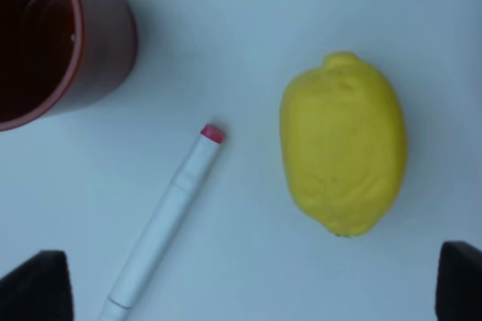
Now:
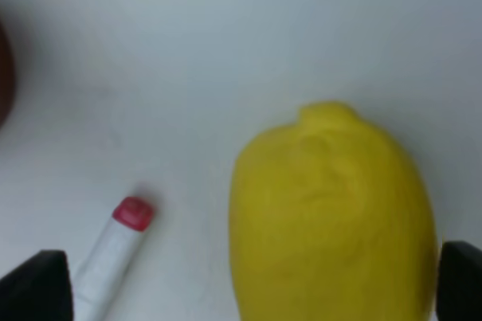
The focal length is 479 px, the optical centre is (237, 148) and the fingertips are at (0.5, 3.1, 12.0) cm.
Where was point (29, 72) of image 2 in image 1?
[146, 43]
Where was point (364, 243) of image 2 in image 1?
[363, 121]
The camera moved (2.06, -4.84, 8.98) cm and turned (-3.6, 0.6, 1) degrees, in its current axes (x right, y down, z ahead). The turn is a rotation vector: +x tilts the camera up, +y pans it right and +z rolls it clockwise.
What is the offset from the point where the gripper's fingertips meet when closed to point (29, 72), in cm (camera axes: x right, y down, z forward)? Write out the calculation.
Match in image 1: (146, 43)
Lens distortion: small
Without the rotation = (146, 43) rotated by (3.6, -0.6, -1) degrees = (137, 12)
Shift in x = 137 - 29 = 108 px
Pixels from centre = 137 - 237 = -100 px
Depth = (focal length · move right - pixels from centre · move ahead) / shift = (479 · 2.06 - (-100) · 8.98) / 108 = (986.74 - (-898)) / 108 = 1884.74 / 108 = 17.5 cm
Right of the camera = (x - centre x) · depth / focal length = (29 - 237) · 17.5 / 479 = -7.6 cm
Down from the camera = (y - centre y) · depth / focal length = (72 - 148) · 17.5 / 479 = -2.8 cm
From the fingertips = (right, down, depth) - fingertips = (-7.6, -2.8, 17.5) - (0.5, 3.1, 12.0) = (-8.1, -5.9, 5.5) cm
Would the fingertips close on that exact spot? no
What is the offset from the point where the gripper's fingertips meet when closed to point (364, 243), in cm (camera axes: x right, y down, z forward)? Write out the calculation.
Match in image 1: (363, 121)
Lens distortion: small
Without the rotation = (363, 121) rotated by (3.6, -0.6, -1) degrees = (358, 89)
Shift in y = 89 - 243 = -154 px
Pixels from centre = 89 - 148 = -59 px
Depth = (focal length · move down - pixels from centre · move ahead) / shift = (479 · (-4.84) - (-59) · 8.98) / (-154) = (-2318.36 - (-529.82)) / (-154) = -1788.54 / (-154) = 11.6 cm
Right of the camera = (x - centre x) · depth / focal length = (364 - 237) · 11.6 / 479 = 3.1 cm
Down from the camera = (y - centre y) · depth / focal length = (243 - 148) · 11.6 / 479 = 2.3 cm
From the fingertips = (right, down, depth) - fingertips = (3.1, 2.3, 11.6) - (0.5, 3.1, 12.0) = (2.6, -0.8, -0.4) cm
Would the fingertips close on that exact spot? maybe
